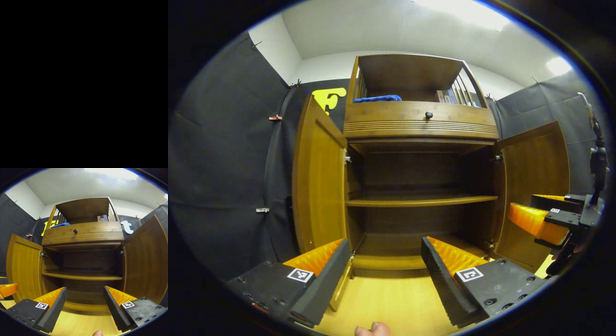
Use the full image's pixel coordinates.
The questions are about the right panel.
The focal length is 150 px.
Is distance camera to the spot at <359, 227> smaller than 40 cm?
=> No
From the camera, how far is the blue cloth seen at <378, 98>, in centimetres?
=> 54.8 cm
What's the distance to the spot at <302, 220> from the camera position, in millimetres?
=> 177 mm
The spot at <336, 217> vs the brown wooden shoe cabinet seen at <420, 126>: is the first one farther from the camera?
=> No
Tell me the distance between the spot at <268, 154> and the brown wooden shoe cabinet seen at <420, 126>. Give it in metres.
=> 0.990 m
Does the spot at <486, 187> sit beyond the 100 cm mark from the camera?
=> No
